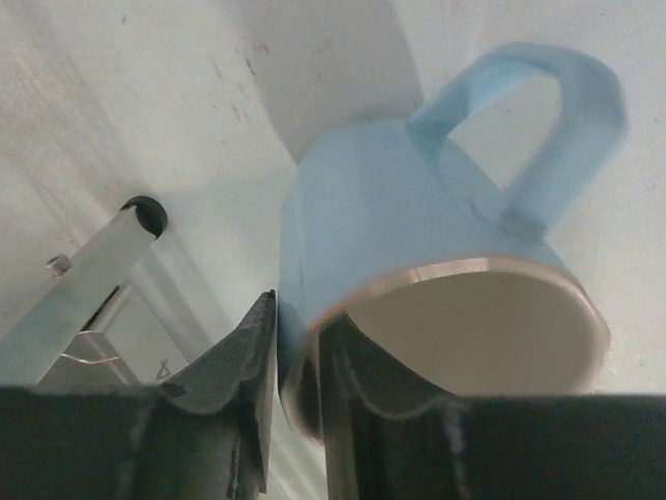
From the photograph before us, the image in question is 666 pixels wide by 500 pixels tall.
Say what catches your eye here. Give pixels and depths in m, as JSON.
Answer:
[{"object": "light blue mug", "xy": [399, 208], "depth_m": 0.135}, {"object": "rack leg", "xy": [81, 292], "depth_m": 0.165}]

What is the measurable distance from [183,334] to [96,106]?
13.5 cm

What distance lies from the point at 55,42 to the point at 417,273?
0.598 ft

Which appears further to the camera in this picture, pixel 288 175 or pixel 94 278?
pixel 288 175

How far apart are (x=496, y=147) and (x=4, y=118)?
226 millimetres

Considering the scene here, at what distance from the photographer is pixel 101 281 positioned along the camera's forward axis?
0.18m

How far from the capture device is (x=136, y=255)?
7.98 inches

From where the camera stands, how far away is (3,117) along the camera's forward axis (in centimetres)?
19.9

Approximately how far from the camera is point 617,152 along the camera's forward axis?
0.632 feet

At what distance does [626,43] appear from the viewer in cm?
17.8

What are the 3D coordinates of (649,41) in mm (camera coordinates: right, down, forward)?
(120, -79, 177)

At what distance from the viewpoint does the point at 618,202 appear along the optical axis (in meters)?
0.21

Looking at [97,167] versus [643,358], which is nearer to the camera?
[97,167]

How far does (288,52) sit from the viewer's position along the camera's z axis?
0.18 metres

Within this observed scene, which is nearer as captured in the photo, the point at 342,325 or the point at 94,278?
the point at 342,325

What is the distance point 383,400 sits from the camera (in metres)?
0.07

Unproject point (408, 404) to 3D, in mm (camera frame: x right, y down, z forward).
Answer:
(11, 23, 68)
